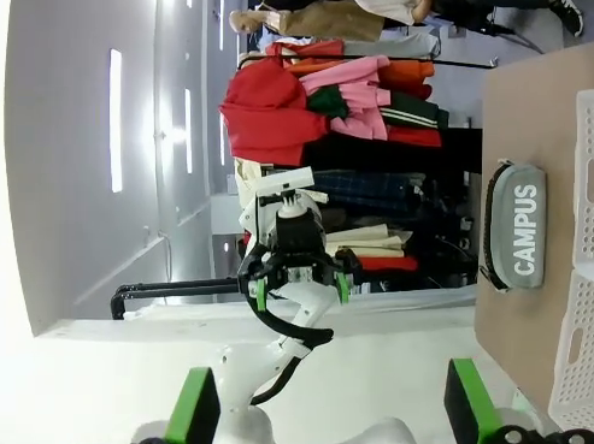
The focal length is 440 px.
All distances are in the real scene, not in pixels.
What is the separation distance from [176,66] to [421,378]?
387.2cm

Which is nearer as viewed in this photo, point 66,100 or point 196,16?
point 66,100

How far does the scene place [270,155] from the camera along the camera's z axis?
1.809m

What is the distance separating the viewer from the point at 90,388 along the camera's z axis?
1838 millimetres

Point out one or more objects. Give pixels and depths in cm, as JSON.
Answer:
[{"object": "pouch", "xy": [517, 226], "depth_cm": 64.5}]

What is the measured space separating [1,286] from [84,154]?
1035 mm

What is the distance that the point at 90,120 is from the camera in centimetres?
255.7

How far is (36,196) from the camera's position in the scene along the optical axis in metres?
1.966

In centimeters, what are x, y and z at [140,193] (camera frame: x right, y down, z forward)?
(-129.0, -24.7, 344.4)

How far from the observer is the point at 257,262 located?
1.830ft

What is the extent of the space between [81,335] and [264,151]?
123.3cm

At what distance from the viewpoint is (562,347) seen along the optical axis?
46.7cm

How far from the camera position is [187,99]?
15.607ft

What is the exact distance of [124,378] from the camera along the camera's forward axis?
1.825 m

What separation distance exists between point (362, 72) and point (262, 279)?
1.357m

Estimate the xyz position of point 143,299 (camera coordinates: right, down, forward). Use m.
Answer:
(-0.859, 0.420, 2.318)

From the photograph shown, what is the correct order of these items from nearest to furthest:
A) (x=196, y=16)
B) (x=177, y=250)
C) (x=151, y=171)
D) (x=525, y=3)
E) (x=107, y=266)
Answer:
(x=525, y=3)
(x=107, y=266)
(x=151, y=171)
(x=177, y=250)
(x=196, y=16)

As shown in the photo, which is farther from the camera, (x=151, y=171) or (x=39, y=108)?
(x=151, y=171)
